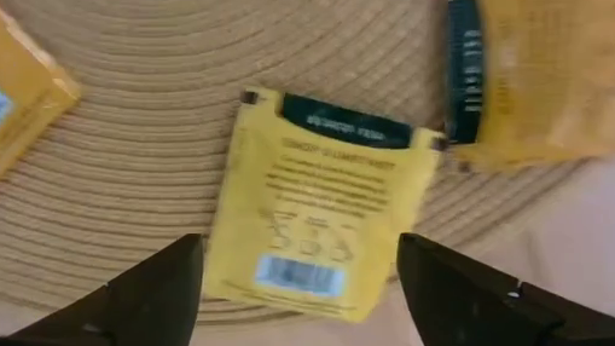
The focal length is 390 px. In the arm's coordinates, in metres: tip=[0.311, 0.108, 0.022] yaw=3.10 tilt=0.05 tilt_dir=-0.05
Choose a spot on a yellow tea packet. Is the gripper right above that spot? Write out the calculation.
Yellow tea packet: pixel (555, 32)
Spot straight below the gripper: (307, 219)
Gap right in the image ≈ 0.071 m
Gap up in the image ≈ 0.058 m
Image right, in the arm's axes = (cos(yaw), sin(yaw)) = (cos(3.10), sin(3.10)) = (-0.999, 0.042)
Image up, in the arm's axes = (-sin(yaw), cos(yaw)) = (-0.042, -0.999)
Move = gap right × image right + gap up × image up = 0.071 × (-0.999, 0.042) + 0.058 × (-0.042, -0.999) = (-0.073, -0.055) m
New position = tip + move = (0.311, 0.108) + (-0.073, -0.055) = (0.238, 0.053) m
Distance to move = √((-0.073)² + (-0.055)²) = 0.091 m
Lined up (within 0.02 m)? 0.091 ≥ 0.02, so no
